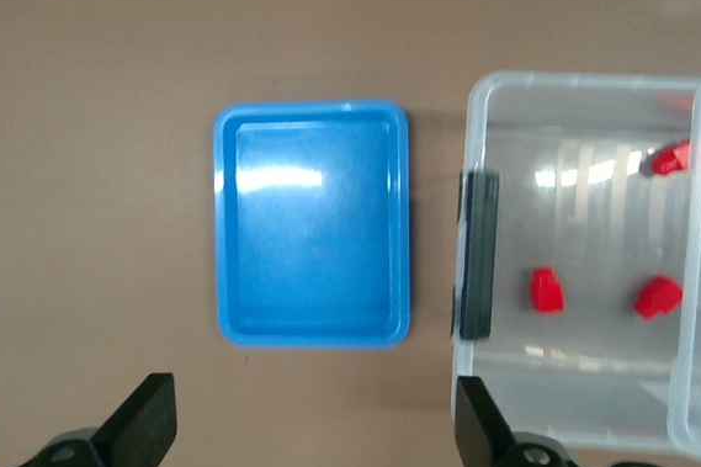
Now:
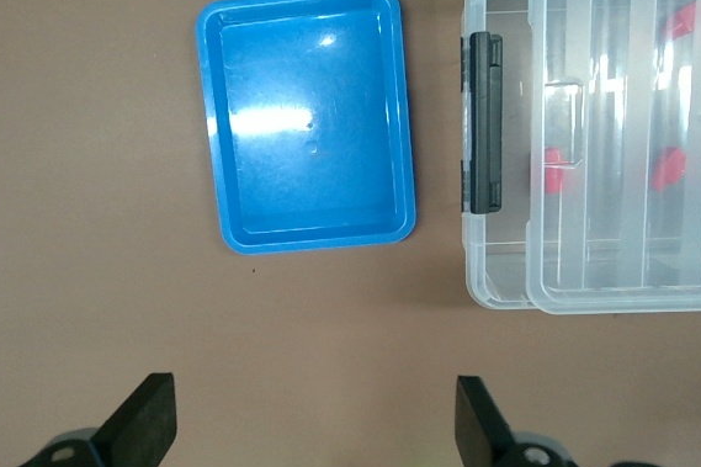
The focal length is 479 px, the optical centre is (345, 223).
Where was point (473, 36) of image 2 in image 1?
[471, 175]
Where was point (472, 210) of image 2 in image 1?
[461, 334]
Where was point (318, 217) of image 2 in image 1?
[314, 314]
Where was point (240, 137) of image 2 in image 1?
[246, 231]
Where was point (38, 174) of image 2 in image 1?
[49, 247]
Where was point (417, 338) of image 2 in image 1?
[402, 444]
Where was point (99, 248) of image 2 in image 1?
[97, 324]
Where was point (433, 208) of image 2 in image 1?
[426, 315]
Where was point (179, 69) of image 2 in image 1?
[195, 162]
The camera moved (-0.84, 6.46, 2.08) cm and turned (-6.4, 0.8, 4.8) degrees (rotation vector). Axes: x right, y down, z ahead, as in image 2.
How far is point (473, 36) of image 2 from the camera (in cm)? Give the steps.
In image 1: (471, 175)
Lens distortion: small
Corrected for the turn = (471, 175) rotated by (6.4, -0.8, -4.8) degrees = (459, 110)
Shift in y = 110 - 36 = 74 px
Pixels from centre = 110 - 223 = -113 px
Depth = (focal length × move down - pixels from centre × move ahead) / shift = (479 × 6.46 - (-113) × 2.08) / 74 = (3094.34 - (-235.04)) / 74 = 3329.38 / 74 = 45.0 cm
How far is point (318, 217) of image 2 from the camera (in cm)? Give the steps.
In image 1: (314, 314)
Lens distortion: small
Corrected for the turn = (314, 314) rotated by (6.4, -0.8, -4.8) degrees = (313, 262)
Shift in y = 262 - 217 = 45 px
Pixels from centre = 262 - 223 = 39 px
Depth = (focal length × move down - pixels from centre × move ahead) / shift = (479 × 6.46 - 39 × 2.08) / 45 = (3094.34 - 81.12) / 45 = 3013.22 / 45 = 67.0 cm
